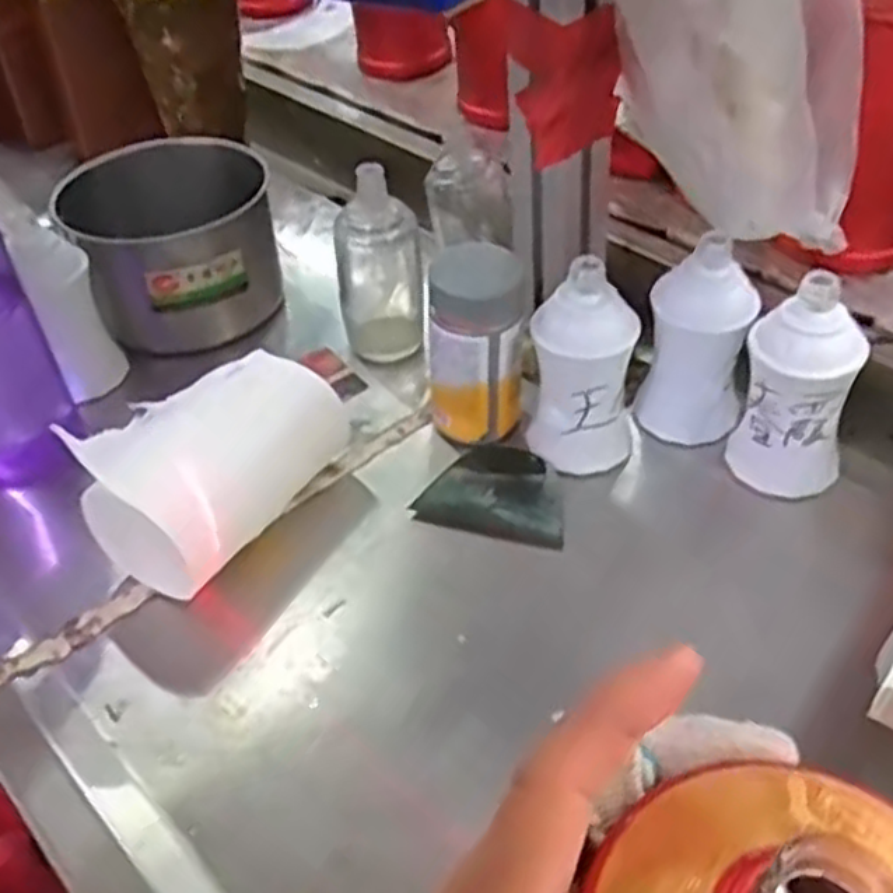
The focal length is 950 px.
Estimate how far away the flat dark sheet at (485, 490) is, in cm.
53.3
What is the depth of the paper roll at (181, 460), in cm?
51.7
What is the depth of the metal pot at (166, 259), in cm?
64.4
